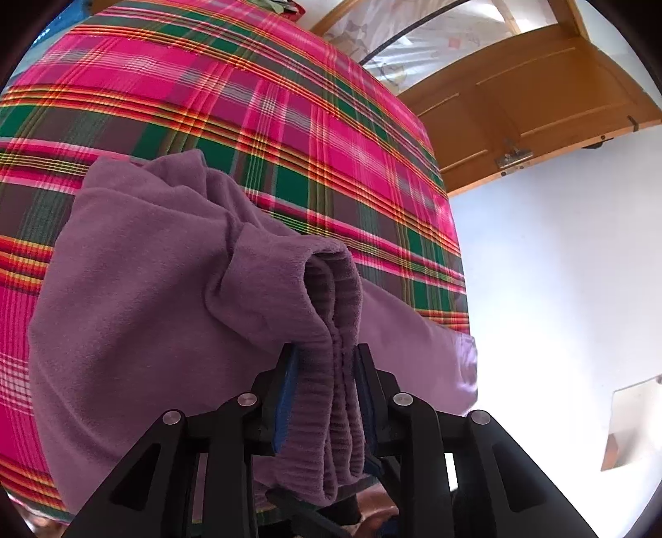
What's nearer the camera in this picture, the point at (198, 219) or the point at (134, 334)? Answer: the point at (134, 334)
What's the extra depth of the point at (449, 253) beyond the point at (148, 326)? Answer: 329 mm
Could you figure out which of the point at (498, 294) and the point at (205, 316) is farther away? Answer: the point at (498, 294)
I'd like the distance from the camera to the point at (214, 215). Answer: 130 mm
